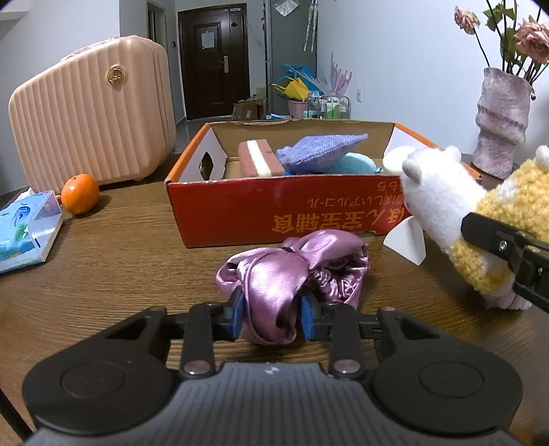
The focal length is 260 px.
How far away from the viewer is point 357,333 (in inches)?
3.01

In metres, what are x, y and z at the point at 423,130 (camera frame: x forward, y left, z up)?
(0.959, -0.680, 0.448)

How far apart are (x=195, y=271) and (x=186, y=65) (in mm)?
4742

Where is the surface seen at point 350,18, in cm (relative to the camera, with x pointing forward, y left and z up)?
(136.2, -57.6, 157.4)

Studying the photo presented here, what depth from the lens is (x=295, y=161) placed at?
0.868 ft

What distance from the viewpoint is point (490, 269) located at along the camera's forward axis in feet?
0.378

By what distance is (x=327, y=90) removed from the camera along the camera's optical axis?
2183mm

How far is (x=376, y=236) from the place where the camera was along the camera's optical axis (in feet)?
0.811

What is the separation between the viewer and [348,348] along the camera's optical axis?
0.224 ft

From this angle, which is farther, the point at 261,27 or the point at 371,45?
the point at 261,27

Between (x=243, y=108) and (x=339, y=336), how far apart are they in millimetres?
4172

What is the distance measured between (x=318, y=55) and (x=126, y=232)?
2.845m

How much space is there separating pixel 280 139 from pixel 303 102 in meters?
2.080

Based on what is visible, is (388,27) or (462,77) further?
(388,27)

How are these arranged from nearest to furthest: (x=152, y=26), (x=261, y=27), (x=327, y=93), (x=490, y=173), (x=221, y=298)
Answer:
1. (x=221, y=298)
2. (x=490, y=173)
3. (x=327, y=93)
4. (x=152, y=26)
5. (x=261, y=27)

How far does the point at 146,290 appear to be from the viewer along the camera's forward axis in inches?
7.77

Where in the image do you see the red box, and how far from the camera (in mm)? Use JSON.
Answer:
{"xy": [275, 209], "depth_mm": 218}

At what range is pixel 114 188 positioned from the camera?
0.366m
